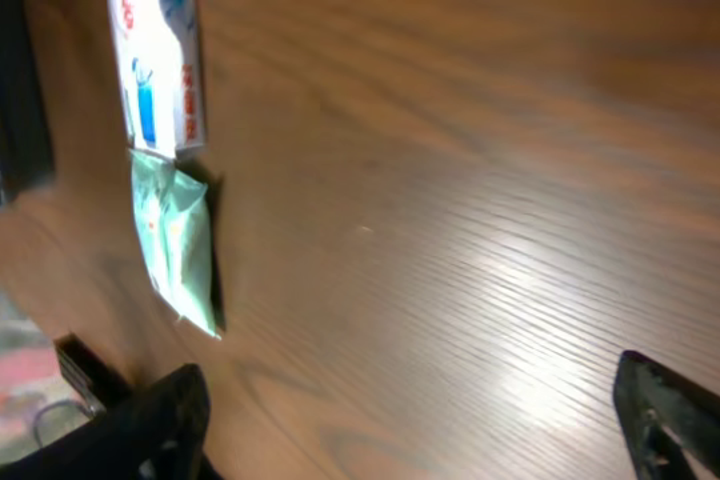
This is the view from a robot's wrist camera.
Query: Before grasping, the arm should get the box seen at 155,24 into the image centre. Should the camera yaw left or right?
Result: Left
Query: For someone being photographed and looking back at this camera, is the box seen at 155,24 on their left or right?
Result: Right
